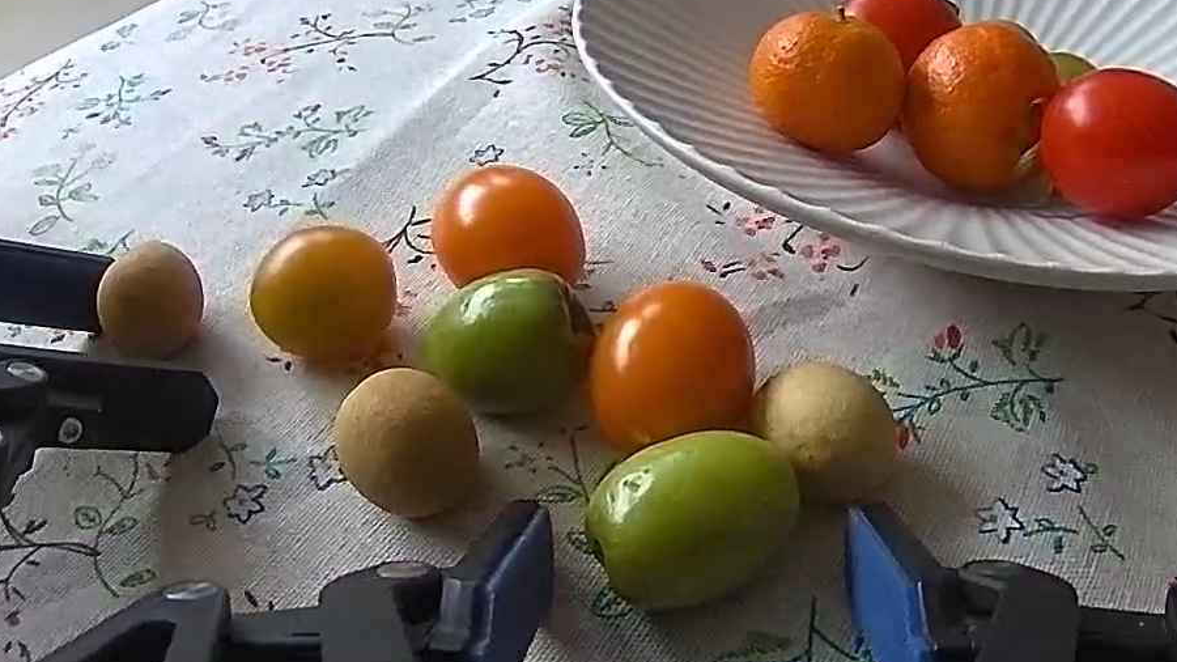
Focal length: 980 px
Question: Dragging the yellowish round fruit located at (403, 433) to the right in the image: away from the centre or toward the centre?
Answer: toward the centre

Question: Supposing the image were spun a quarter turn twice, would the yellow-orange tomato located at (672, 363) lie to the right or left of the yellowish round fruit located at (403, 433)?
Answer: left

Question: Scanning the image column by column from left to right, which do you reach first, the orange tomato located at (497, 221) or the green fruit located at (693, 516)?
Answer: the orange tomato

